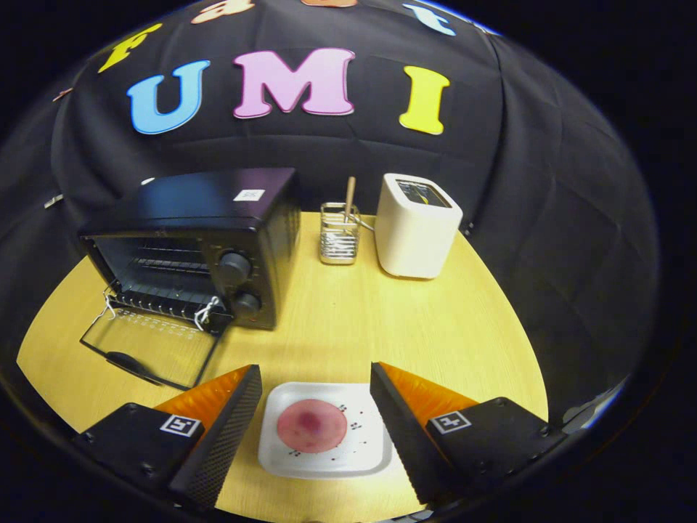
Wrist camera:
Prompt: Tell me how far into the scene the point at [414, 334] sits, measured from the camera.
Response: 13.1 inches

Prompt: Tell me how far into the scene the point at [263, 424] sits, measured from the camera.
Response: 7.9 inches

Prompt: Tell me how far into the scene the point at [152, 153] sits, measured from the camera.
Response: 20.6 inches

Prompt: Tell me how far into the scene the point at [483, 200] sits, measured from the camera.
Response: 33.8 inches

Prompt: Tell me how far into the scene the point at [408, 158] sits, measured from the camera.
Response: 28.3 inches

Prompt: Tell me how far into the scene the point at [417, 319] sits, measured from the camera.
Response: 14.0 inches

